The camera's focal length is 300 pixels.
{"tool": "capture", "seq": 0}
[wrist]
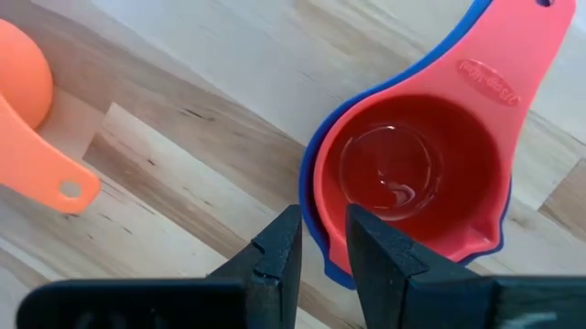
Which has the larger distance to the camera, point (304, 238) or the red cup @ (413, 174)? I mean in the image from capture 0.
point (304, 238)
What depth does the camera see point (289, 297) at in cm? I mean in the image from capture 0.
6.8cm
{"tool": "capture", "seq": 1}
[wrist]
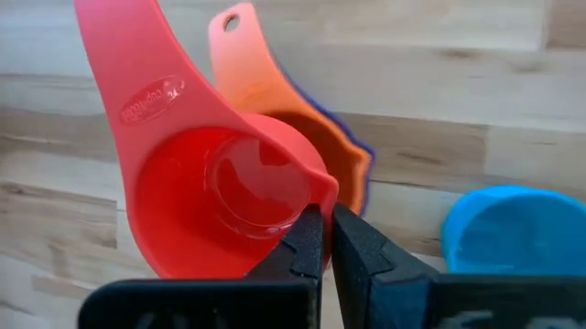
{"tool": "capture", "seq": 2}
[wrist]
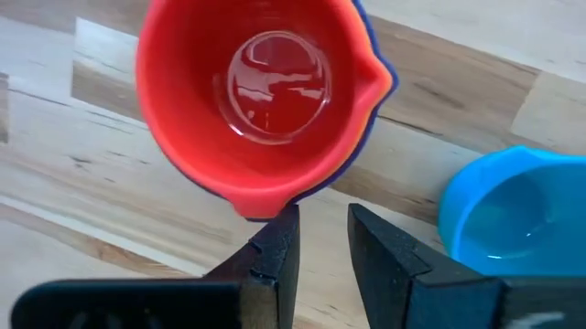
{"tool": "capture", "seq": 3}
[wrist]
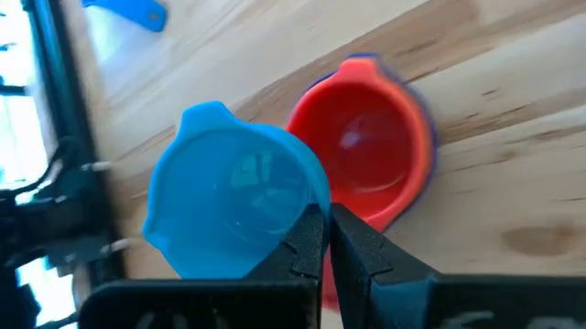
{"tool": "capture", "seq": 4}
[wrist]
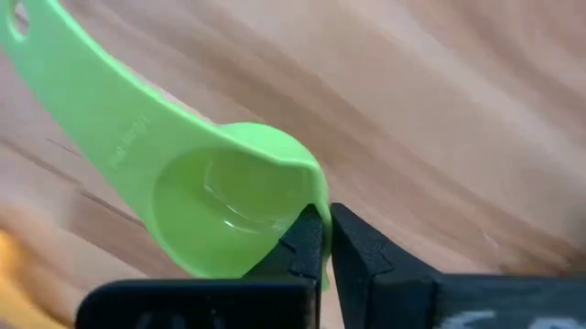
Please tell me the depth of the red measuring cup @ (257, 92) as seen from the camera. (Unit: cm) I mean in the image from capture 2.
14.4cm
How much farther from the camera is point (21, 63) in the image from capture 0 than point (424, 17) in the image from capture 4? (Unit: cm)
2.4cm
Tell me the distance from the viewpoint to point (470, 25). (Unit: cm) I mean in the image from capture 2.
13.4cm
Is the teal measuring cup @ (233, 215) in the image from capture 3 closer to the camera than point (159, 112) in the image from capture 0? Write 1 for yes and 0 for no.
1
